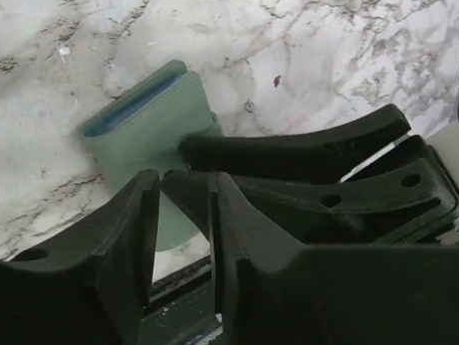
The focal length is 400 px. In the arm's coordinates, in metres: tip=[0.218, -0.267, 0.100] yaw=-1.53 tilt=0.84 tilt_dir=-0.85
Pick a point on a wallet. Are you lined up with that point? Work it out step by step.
Wallet: at (134, 136)
Going straight down, the gripper lands at: (81, 118)
Error right in the image ≈ 0.018 m
Error up in the image ≈ -0.008 m
Image right, in the arm's axes = (cos(yaw), sin(yaw)) = (cos(-1.53), sin(-1.53)) = (0.041, -0.999)
Image up, in the arm's axes = (-sin(yaw), cos(yaw)) = (0.999, 0.041)
Move = error right × image right + error up × image up = 0.018 × (0.041, -0.999) + (-0.008) × (0.999, 0.041) = (-0.007, -0.018) m
Target = tip + move = (0.218, -0.267) + (-0.007, -0.018) = (0.211, -0.285) m
Length of the move = √((-0.007)² + (-0.018)²) = 0.019 m
Lined up (within 0.02 m)? 0.019 < 0.02, so yes
